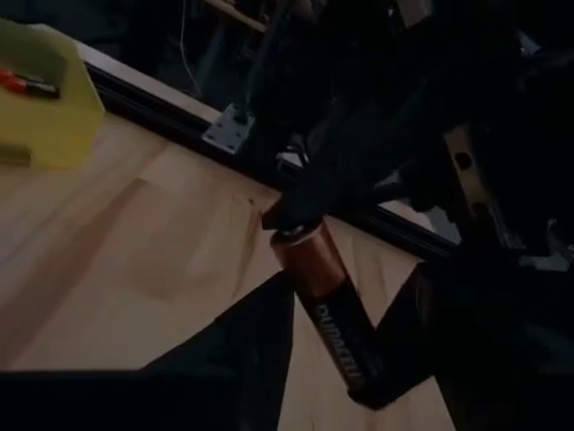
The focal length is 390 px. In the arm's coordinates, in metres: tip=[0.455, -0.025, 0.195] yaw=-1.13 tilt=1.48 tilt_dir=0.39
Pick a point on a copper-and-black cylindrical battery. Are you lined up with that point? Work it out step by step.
Copper-and-black cylindrical battery: pixel (325, 304)
Spot straight below the gripper: below the image
Gap right in the image: about -0.011 m
Gap up in the image: about -0.016 m (measured parallel to the ground, though from here the point appears above the landing spot)
Image right, in the arm's axes = (cos(yaw), sin(yaw)) = (cos(-1.13), sin(-1.13)) = (0.427, -0.904)
Image up, in the arm's axes = (-sin(yaw), cos(yaw)) = (0.904, 0.427)
Move = gap right * image right + gap up * image up = -0.011 * (0.427, -0.904) + (-0.016) * (0.904, 0.427) = (-0.019, 0.003) m
Goal = tip + move = (0.455, -0.025) + (-0.019, 0.003) = (0.436, -0.022) m
Length of the move = sqrt((-0.019)^2 + 0.003^2) = 0.019 m
Lined up (within 0.02 m)? 0.019 < 0.02, so yes
